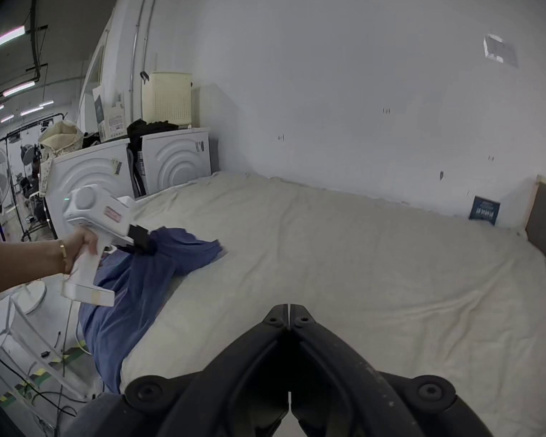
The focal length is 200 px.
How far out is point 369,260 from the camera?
1.543ft

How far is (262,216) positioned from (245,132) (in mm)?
935

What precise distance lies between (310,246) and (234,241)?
0.695 feet

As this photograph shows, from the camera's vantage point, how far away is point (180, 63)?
157.1cm

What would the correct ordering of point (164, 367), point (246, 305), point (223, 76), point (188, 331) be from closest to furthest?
1. point (164, 367)
2. point (188, 331)
3. point (246, 305)
4. point (223, 76)

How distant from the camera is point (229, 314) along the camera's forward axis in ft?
1.132

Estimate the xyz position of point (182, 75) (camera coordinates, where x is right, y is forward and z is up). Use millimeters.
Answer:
(-755, 1275, 1134)

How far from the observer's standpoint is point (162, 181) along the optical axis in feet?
4.013

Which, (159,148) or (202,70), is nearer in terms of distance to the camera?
(159,148)

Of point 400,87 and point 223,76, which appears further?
point 223,76

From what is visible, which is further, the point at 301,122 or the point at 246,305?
the point at 301,122

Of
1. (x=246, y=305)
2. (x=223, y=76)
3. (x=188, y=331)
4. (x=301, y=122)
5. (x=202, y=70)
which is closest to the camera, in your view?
(x=188, y=331)

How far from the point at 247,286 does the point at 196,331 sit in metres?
0.142

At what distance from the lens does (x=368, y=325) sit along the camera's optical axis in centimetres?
30.4

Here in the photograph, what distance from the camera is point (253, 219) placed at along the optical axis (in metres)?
0.697

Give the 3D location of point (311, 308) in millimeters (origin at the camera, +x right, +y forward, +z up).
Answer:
(70, 351, -168)

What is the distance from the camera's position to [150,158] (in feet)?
3.623

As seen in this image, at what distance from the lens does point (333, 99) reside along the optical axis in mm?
973

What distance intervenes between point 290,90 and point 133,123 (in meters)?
1.132

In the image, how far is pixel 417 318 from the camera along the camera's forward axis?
292 mm

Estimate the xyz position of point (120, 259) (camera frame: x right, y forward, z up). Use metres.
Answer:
(-0.415, 0.449, -0.108)

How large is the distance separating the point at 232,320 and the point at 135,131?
1283 millimetres

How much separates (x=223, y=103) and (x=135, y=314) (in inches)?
61.51
